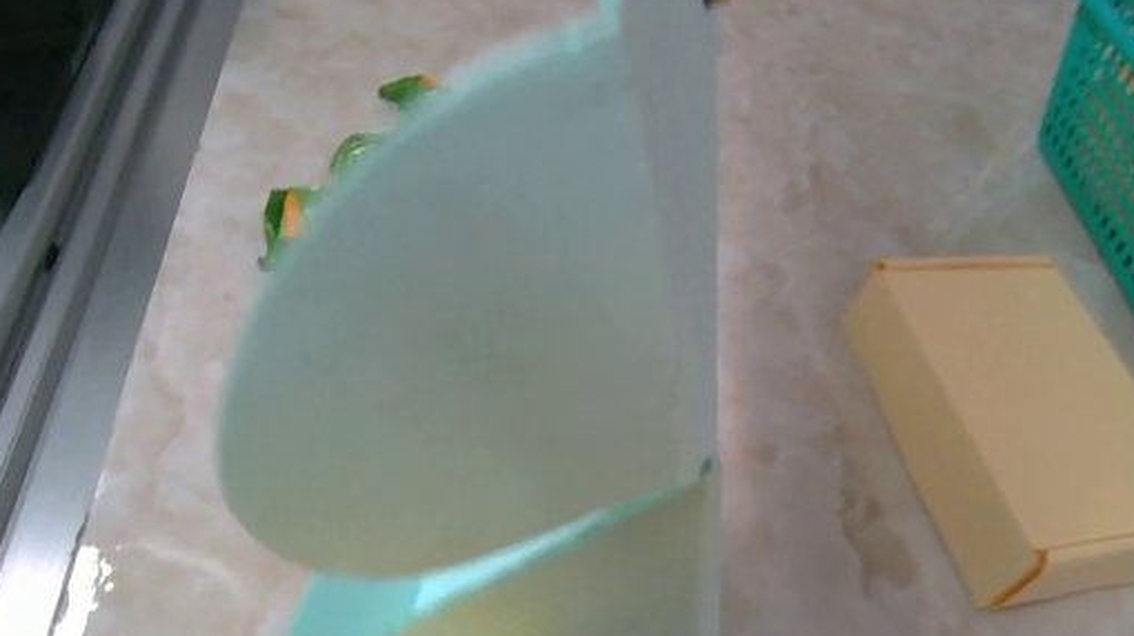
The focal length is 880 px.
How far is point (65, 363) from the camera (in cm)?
30.5
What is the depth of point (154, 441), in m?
0.293
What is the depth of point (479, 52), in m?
0.473
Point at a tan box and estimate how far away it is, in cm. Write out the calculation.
Location: (1043, 425)
Edge pixels: (948, 259), (1115, 583)
Span in pixels = √((1115 - 948)² + (583 - 259)²) = 365 px
Physical span ≈ 15.6 cm
Distance = focal length × physical span / span in pixels = 880 × 15.6 / 365 = 37.6 cm
